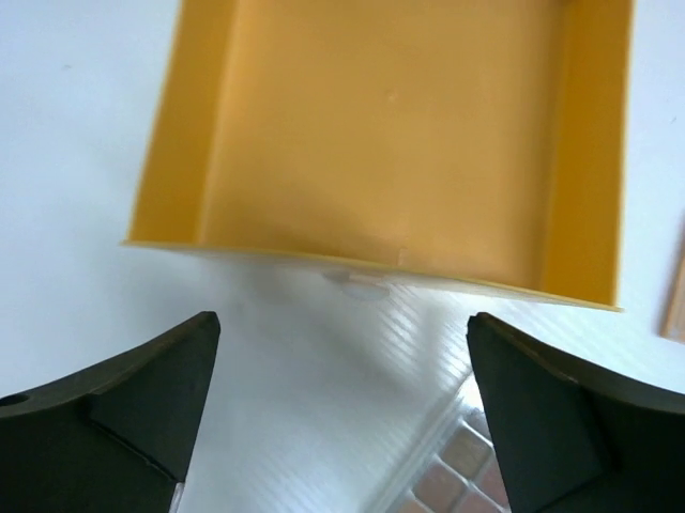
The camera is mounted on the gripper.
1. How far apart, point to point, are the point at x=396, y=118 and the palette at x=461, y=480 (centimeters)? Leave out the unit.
18.3
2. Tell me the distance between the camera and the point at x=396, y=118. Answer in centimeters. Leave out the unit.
22.1
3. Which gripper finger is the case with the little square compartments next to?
It is next to the right gripper finger, which partly covers it.
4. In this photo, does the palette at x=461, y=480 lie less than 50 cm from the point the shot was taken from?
Yes.
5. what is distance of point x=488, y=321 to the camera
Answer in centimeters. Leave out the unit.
13.4
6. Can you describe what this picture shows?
An open, empty yellow-orange box or tray sits on a pale, shiny surface above two dark gripper fingers, with a clear-edged case of brownish squares partly visible at the bottom and a bit of a brown object at the right edge.
